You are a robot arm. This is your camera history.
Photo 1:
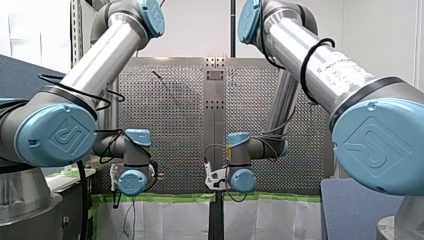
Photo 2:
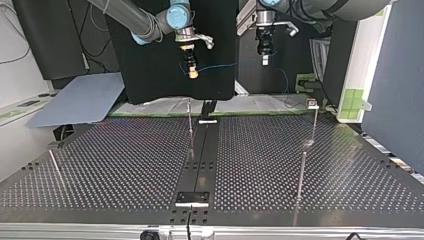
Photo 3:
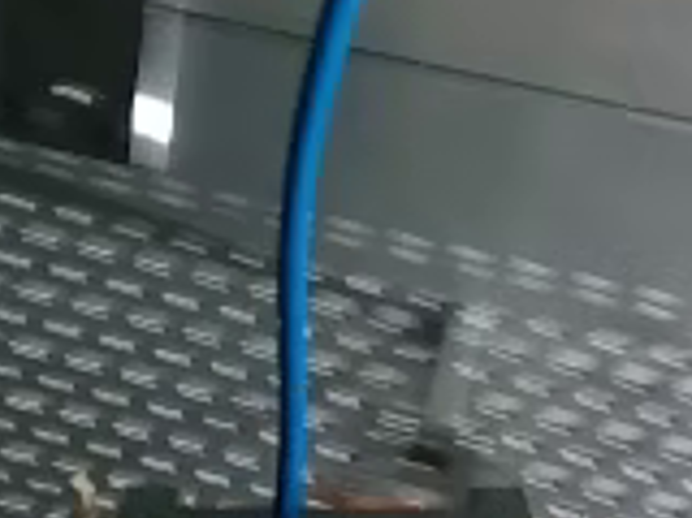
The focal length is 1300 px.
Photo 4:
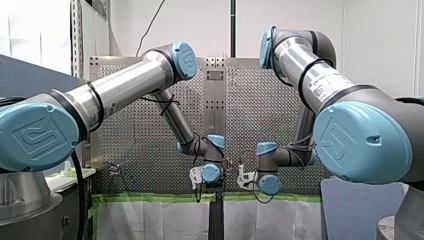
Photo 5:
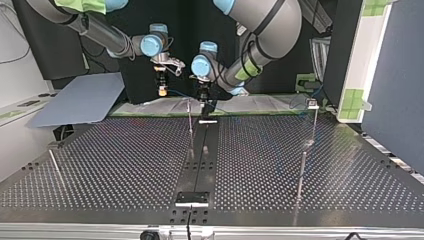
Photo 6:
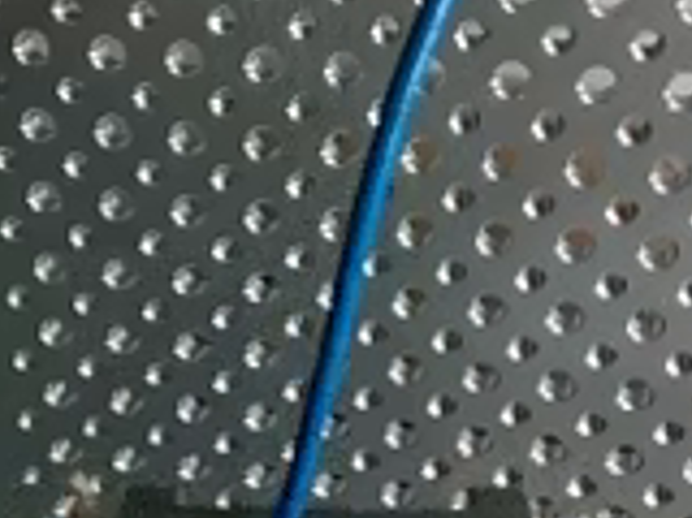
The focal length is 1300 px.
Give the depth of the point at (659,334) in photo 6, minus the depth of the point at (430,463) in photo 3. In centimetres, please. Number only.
-10.3
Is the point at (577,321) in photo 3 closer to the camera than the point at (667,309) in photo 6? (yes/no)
No
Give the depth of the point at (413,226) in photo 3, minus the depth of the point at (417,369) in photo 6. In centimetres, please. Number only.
7.0
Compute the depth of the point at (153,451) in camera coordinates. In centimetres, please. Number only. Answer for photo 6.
37.4
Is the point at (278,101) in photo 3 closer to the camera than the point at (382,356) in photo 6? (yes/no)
No
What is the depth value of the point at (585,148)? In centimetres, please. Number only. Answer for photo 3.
41.0
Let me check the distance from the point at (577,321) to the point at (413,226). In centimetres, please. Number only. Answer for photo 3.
6.1
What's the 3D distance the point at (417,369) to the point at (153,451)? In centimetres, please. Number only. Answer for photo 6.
8.3
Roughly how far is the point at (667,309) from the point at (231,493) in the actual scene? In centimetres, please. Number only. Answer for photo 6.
13.6
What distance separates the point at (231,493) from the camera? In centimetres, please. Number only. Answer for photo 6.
37.6
